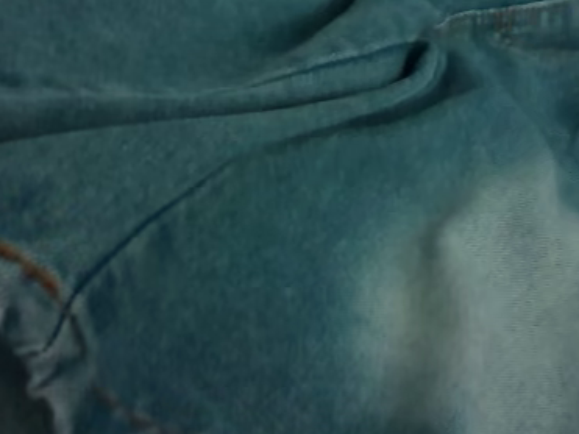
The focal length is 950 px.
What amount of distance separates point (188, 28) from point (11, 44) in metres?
0.07

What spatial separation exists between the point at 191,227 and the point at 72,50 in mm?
61

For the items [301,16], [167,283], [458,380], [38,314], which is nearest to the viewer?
[38,314]

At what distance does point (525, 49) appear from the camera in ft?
1.43

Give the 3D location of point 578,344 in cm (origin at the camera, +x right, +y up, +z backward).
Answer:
(9.2, -4.0, -30.9)

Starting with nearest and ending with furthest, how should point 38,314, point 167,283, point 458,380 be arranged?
point 38,314 < point 167,283 < point 458,380

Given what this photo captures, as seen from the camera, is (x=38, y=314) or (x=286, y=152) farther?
(x=286, y=152)

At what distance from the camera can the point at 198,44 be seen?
0.29 m

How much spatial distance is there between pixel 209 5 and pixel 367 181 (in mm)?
77

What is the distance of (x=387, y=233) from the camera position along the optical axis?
0.959 feet

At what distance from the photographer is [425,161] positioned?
320 mm

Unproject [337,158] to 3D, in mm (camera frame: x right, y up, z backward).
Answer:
(15, 18, -291)

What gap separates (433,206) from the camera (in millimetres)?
313

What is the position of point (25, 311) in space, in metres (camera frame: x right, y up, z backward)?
(-0.051, -0.018, -0.185)

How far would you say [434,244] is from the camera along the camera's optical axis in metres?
0.30

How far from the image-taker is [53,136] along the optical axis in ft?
0.68

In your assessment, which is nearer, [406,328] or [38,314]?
[38,314]

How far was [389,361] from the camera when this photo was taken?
26.2 centimetres

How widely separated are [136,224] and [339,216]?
0.279 ft

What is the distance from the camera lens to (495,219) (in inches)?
12.71

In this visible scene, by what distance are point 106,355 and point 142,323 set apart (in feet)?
0.04

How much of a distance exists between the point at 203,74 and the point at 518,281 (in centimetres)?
12.2
